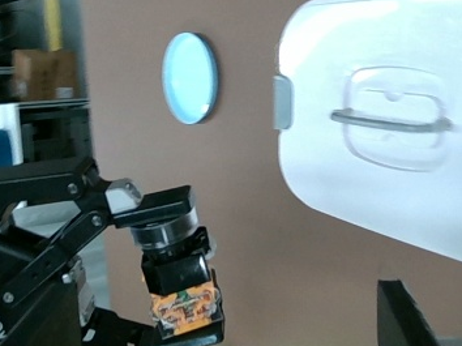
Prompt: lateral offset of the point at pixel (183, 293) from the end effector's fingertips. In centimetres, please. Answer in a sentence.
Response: The arm's lateral step to align the jaws with the point at pixel (183, 293) is 3.0 cm left.

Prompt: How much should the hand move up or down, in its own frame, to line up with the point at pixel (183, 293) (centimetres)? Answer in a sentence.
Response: In tool coordinates, the vertical delta from the gripper's pointing axis to the point at pixel (183, 293) is 5.2 cm down.

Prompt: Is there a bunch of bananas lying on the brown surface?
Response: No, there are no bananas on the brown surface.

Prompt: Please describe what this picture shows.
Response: The picture shows a black robotic arm over a brown surface that holds a light blue round object and a large white item with a grey handle, with cardboard boxes visible in the background.

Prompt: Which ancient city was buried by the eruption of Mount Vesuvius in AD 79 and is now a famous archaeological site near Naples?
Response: The city was Pompeii.

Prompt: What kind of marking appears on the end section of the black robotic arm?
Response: It bears a busy, multicoloured graphic in which orange is prominent.

